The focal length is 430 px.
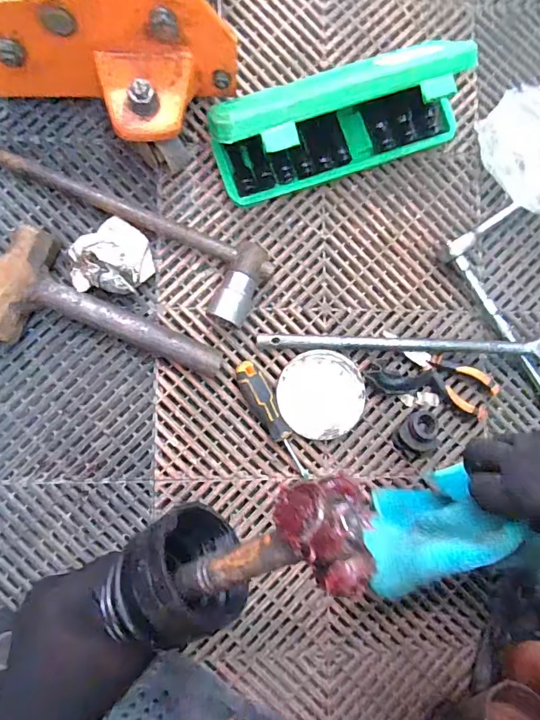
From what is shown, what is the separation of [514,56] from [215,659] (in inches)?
32.69

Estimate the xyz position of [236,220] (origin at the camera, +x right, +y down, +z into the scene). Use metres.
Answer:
(-0.041, -0.170, 0.522)

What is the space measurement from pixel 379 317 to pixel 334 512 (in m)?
0.365

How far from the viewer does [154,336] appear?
0.466 meters

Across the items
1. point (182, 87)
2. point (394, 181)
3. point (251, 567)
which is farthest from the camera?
point (394, 181)

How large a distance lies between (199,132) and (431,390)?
0.427 meters

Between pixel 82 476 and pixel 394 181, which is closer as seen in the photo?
pixel 82 476

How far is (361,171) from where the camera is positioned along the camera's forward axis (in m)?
0.533

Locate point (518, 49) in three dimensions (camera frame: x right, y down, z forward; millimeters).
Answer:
(324, -406, 558)

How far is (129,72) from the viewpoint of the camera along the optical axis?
0.434m

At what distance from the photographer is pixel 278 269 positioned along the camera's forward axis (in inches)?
20.47

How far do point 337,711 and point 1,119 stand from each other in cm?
79.5

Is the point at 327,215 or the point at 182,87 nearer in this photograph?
the point at 182,87

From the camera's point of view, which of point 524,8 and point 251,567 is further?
point 524,8

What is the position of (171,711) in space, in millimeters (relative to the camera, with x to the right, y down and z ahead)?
(-97, 345, 420)

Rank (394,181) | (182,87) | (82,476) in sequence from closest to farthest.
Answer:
(182,87) < (82,476) < (394,181)

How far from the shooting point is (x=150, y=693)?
0.423m

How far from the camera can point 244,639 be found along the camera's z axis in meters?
0.489

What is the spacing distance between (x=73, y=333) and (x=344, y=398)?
1.074 feet

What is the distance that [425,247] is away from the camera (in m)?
0.535

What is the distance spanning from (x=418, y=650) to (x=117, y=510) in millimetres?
389

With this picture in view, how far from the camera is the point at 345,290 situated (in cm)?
52.4

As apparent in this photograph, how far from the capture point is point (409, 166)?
544 millimetres
